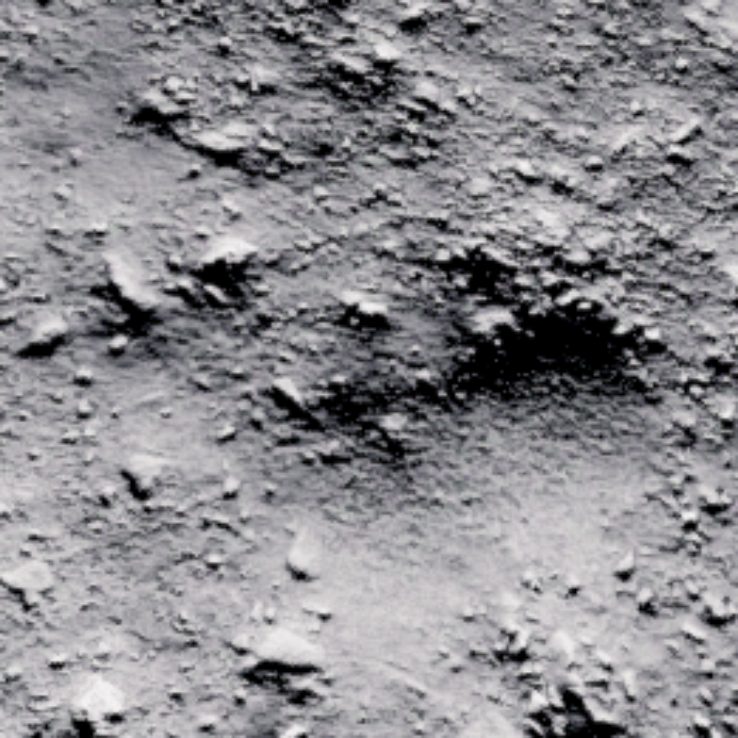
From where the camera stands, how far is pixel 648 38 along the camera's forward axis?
302 cm

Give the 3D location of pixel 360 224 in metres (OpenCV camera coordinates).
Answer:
(-0.02, -0.41, 2.45)

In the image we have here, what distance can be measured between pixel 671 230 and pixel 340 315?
1.10 m

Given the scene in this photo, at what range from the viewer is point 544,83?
2819 mm

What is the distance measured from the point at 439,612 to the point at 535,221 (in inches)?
44.5

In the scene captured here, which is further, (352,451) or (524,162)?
(524,162)

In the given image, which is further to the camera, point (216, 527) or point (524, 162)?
point (524, 162)

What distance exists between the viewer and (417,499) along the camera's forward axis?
218 centimetres

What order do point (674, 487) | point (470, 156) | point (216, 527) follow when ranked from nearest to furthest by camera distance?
point (216, 527) → point (674, 487) → point (470, 156)

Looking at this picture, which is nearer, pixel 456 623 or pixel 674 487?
pixel 456 623

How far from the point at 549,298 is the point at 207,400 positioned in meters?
0.97

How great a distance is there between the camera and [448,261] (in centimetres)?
247

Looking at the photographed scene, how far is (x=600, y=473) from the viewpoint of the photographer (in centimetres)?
231

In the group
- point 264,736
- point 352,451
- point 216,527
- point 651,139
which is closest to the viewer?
point 264,736

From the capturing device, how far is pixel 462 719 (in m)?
2.02

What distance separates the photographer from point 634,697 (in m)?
2.11

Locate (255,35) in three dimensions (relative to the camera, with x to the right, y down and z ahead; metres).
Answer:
(-0.34, -1.01, 2.62)

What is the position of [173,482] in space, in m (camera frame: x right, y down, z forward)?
(-0.42, 0.23, 2.08)

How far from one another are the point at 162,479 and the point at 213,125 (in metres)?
0.99

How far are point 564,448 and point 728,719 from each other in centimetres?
70

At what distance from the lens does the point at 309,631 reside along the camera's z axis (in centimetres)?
202

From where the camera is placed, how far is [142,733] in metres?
1.89

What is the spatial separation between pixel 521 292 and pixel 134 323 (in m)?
1.03
